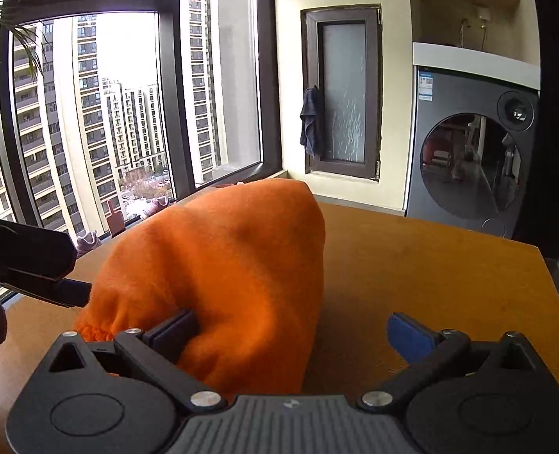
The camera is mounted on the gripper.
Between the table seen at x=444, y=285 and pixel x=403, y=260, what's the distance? Measured in 3D, the distance from the table seen at x=444, y=285 to pixel x=403, y=260 is 58 millimetres.
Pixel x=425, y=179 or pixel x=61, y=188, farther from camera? Given pixel x=425, y=179 and pixel x=61, y=188, the farther one from the lens is pixel x=425, y=179.
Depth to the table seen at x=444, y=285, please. The table seen at x=444, y=285 has a depth from the camera of 256 millimetres.
